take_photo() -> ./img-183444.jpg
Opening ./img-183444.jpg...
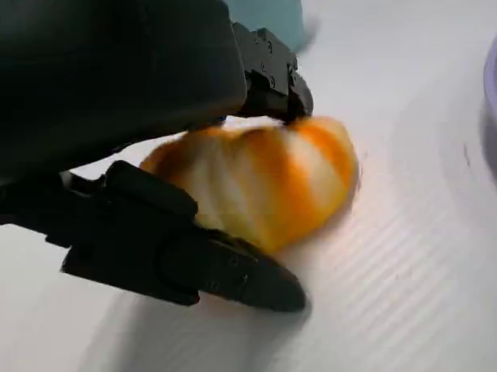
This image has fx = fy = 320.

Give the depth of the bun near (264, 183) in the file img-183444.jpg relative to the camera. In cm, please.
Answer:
13.2 centimeters.
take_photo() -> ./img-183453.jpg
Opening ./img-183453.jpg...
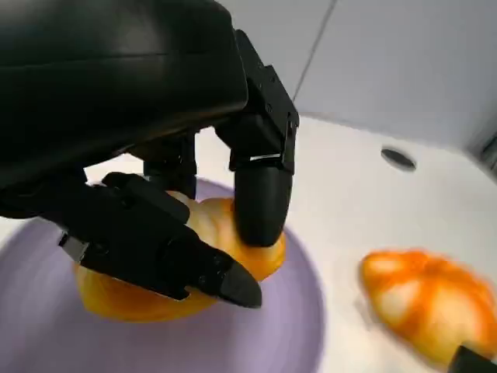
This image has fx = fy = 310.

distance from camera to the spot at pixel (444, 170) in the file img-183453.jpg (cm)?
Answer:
41.2 centimeters.
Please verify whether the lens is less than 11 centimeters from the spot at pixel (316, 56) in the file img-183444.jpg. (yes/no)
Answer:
No.
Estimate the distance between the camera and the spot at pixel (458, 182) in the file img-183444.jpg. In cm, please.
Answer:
12.9 centimeters.
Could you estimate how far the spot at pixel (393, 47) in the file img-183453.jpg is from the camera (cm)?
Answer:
36.8 centimeters.
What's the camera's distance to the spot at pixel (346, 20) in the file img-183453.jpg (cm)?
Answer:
34.9 centimeters.
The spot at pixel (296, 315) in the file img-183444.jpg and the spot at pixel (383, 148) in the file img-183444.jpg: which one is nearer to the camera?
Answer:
The spot at pixel (296, 315) in the file img-183444.jpg.
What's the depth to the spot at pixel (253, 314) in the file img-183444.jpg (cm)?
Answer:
12.9 centimeters.
